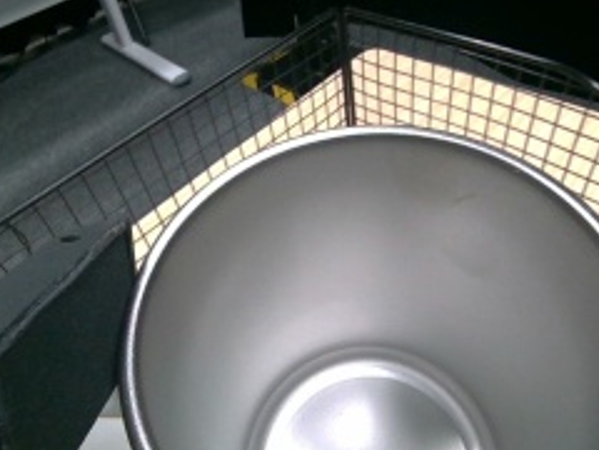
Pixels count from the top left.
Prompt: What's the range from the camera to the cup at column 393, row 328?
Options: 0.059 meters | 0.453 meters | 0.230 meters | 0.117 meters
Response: 0.117 meters

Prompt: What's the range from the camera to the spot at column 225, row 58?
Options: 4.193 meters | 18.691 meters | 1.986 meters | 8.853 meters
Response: 1.986 meters

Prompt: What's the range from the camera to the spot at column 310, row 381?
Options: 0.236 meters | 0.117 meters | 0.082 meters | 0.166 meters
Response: 0.117 meters

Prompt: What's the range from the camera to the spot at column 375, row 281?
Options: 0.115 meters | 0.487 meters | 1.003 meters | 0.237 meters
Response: 0.115 meters

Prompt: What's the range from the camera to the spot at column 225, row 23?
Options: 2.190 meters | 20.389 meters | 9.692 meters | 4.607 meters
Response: 2.190 meters

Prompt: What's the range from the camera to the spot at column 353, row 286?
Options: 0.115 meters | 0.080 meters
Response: 0.115 meters

